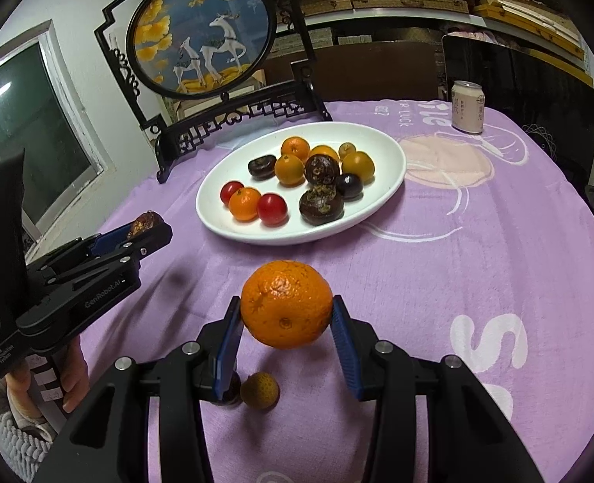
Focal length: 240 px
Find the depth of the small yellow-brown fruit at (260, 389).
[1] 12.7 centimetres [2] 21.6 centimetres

[1]

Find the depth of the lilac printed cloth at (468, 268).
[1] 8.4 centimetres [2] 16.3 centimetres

[2]

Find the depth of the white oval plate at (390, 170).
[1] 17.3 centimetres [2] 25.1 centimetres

[2]

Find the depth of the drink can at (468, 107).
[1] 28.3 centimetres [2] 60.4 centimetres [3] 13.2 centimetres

[1]

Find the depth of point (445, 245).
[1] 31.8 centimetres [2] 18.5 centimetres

[2]

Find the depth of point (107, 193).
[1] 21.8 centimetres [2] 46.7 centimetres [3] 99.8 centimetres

[3]

